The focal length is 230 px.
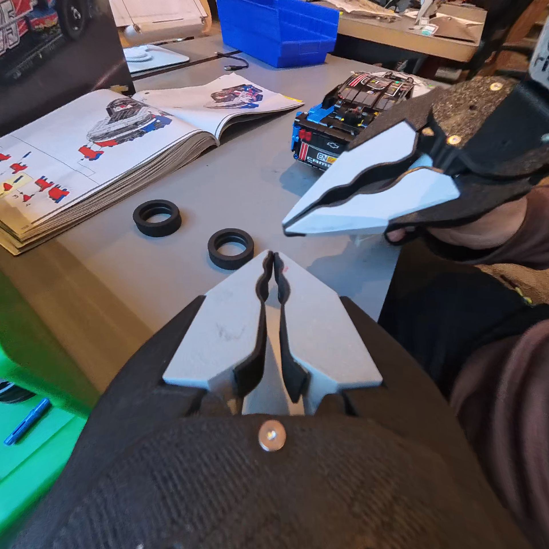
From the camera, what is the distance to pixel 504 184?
0.127 meters

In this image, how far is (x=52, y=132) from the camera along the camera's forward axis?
0.287 meters

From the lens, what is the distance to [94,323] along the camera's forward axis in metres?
0.174

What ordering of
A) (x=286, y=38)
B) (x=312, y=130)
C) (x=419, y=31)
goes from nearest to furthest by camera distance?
1. (x=312, y=130)
2. (x=419, y=31)
3. (x=286, y=38)

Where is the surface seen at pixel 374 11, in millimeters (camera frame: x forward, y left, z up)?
(695, -302, 795)

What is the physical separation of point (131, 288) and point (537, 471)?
0.320m

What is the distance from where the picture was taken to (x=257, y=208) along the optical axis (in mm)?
269

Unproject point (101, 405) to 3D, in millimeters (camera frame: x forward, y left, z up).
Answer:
(59, 44, -33)

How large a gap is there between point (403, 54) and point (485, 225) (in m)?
0.819

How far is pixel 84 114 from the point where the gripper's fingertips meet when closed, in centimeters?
35.7

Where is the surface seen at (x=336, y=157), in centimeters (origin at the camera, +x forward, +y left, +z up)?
(26.4, -7.1, 13.5)

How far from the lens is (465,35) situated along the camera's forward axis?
0.646 metres

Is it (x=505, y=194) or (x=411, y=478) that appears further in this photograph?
(x=505, y=194)

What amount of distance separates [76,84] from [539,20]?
633.0 cm

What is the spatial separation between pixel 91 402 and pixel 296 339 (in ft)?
0.322

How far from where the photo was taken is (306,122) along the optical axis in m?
0.257

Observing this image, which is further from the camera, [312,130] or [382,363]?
[312,130]

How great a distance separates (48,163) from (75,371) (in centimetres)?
25.0

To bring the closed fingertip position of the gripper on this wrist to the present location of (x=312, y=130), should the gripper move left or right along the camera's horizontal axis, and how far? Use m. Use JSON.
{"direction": "right", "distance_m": 0.042}

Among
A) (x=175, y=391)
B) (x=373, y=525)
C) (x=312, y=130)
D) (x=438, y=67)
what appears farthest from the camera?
(x=438, y=67)

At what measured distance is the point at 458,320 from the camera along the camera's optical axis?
29.4 cm

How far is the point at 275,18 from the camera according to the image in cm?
53.3

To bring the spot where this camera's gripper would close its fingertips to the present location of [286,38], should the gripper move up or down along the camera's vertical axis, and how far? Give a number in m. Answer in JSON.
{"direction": "up", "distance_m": 0.748}

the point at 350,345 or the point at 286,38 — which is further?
the point at 286,38

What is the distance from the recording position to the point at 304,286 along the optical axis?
0.331 feet

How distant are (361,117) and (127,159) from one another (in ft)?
0.890

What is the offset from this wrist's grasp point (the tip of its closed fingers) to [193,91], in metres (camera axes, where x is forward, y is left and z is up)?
(0.292, 0.156, 0.339)
